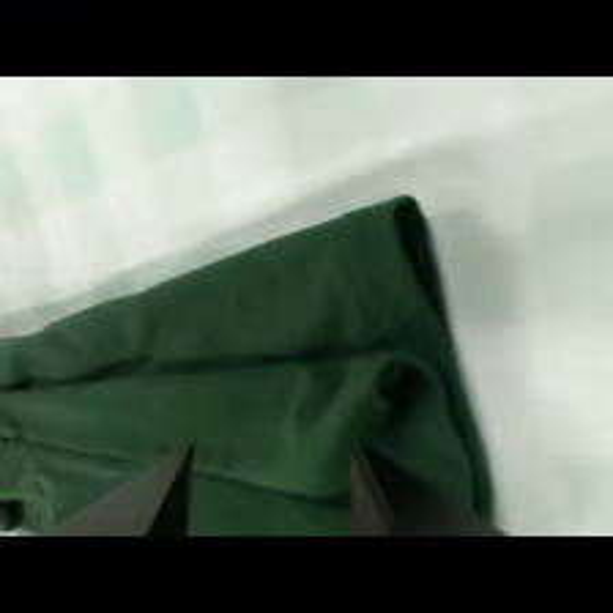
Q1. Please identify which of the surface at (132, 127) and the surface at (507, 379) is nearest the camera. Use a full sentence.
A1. Of the surface at (132, 127) and the surface at (507, 379), the shallower in depth is the surface at (507, 379).

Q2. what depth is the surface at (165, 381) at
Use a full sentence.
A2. From the lens, the surface at (165, 381) is about 30.2 cm away.

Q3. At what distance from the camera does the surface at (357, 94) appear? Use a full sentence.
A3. The z-distance from the camera to the surface at (357, 94) is 18.9 cm.

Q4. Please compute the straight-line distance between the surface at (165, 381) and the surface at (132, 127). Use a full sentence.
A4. The Euclidean distance from the surface at (165, 381) to the surface at (132, 127) measures 11.7 cm.

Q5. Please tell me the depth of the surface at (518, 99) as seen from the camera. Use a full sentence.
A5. In this image, the depth of the surface at (518, 99) is roughly 15.9 cm.

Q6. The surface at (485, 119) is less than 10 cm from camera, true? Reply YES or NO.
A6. NO.

